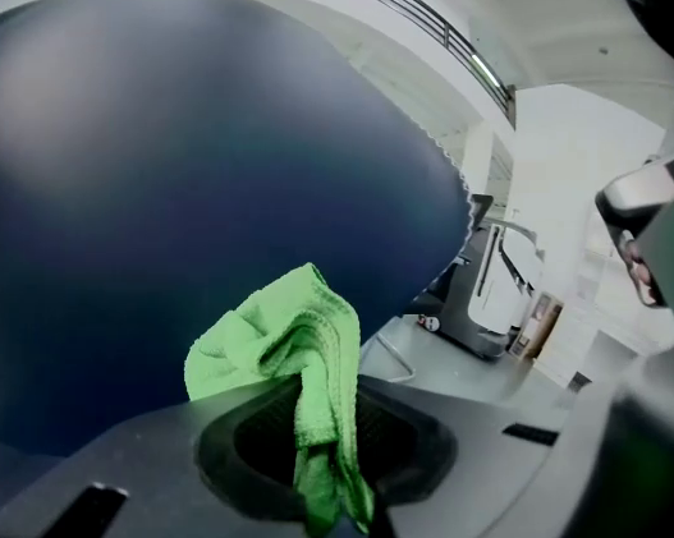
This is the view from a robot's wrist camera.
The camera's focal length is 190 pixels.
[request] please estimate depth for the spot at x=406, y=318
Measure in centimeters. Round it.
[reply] Approx. 182 cm
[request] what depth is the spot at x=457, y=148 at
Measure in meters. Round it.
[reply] Approx. 2.68 m
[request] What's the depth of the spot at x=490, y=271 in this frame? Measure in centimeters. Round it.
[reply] Approx. 135 cm
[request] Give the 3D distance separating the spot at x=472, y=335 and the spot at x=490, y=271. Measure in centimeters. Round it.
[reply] Approx. 52 cm
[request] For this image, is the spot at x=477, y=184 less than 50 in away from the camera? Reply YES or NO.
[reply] NO
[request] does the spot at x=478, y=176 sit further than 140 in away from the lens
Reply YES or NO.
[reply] NO
